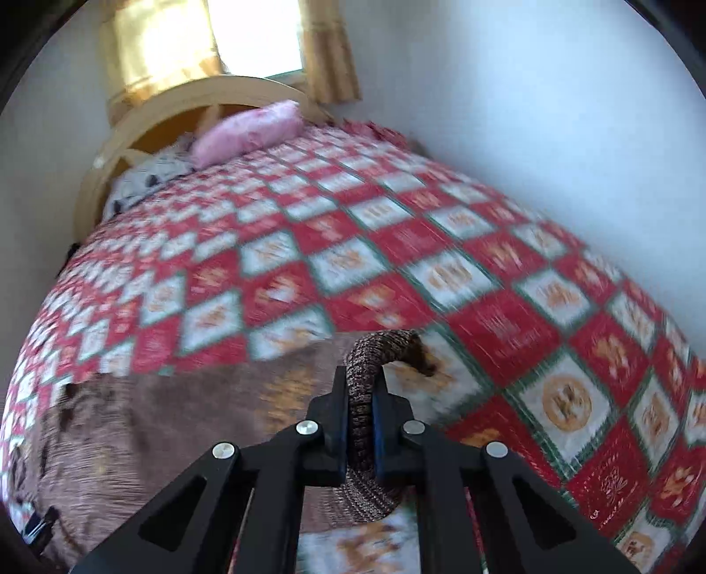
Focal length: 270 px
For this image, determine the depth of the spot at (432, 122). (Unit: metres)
1.420 metres.
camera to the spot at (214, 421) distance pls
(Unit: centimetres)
20.3 centimetres.
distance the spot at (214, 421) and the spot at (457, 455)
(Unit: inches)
8.5 inches.
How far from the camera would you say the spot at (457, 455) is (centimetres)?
6.5 centimetres.
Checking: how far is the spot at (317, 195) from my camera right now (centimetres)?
53.5 centimetres.
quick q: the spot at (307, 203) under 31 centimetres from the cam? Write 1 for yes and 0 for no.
0
